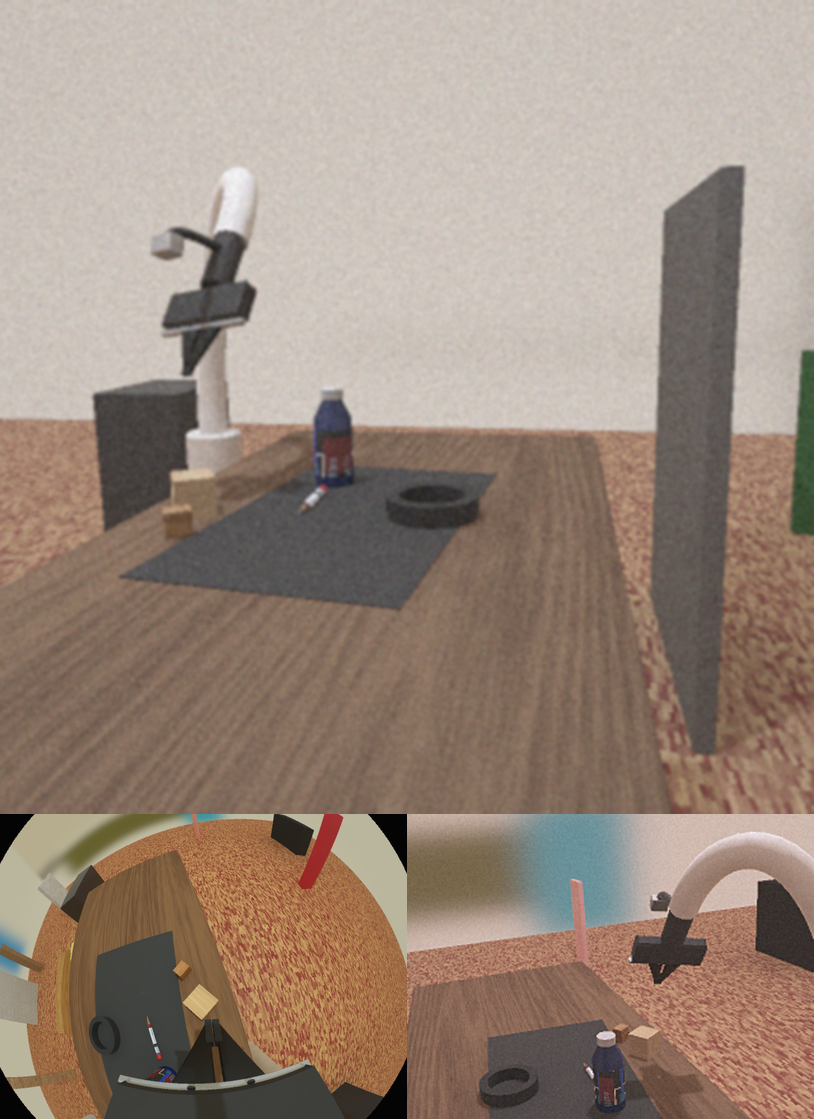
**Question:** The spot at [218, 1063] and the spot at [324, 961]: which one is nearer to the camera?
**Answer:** the spot at [218, 1063]

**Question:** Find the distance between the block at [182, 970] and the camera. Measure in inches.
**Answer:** ~11.2 inches

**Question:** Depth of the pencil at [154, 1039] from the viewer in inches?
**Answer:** ~10.3 inches

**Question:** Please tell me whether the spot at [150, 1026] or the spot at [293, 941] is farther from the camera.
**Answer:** the spot at [293, 941]

